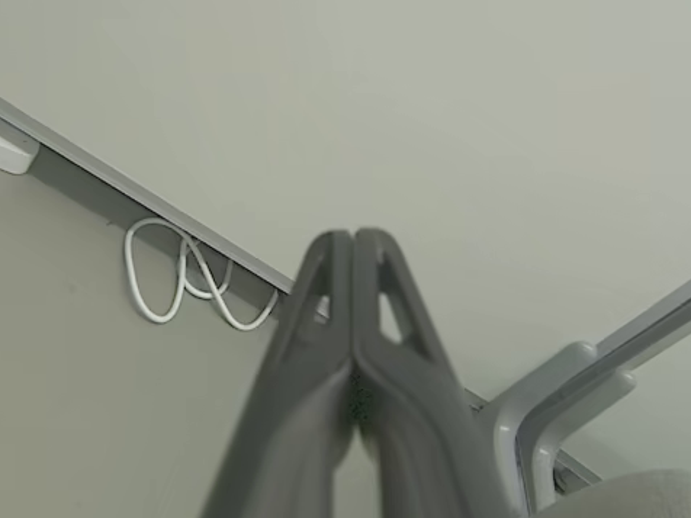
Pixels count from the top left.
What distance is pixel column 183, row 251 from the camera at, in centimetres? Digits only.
88.1
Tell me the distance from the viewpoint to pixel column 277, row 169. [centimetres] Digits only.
77.1
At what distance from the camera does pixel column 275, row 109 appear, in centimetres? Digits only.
72.7
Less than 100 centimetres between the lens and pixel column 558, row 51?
Yes
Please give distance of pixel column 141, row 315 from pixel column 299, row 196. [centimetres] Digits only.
21.6
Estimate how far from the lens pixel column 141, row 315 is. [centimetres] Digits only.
79.1
